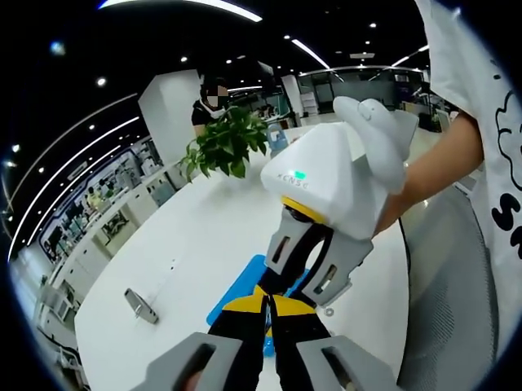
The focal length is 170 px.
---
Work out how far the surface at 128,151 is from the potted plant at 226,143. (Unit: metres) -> 5.026
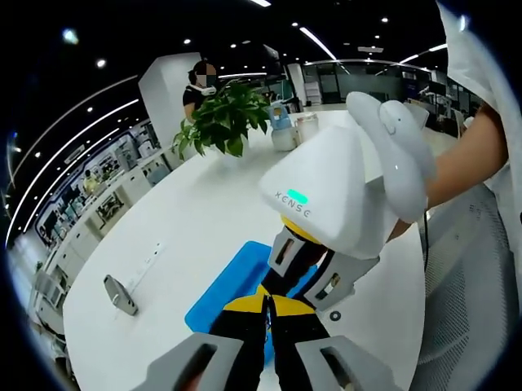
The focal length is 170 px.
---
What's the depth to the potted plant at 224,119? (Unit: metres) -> 0.463
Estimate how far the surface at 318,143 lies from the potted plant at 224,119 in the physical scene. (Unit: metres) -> 0.496
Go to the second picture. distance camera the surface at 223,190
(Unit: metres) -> 0.539
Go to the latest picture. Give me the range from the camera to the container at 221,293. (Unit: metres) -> 0.222
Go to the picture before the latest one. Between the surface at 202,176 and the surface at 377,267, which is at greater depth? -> surface at 202,176
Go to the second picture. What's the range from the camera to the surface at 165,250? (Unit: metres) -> 0.382
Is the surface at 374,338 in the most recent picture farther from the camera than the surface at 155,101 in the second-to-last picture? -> no
